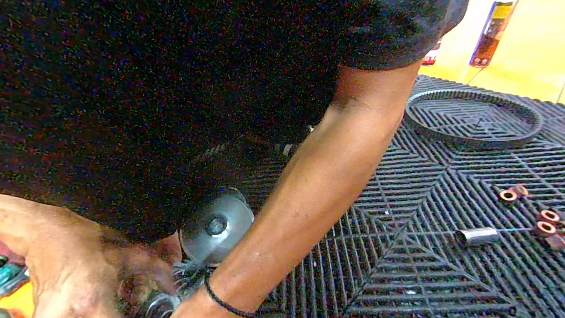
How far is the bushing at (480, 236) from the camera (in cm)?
34.6
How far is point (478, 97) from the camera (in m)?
0.59
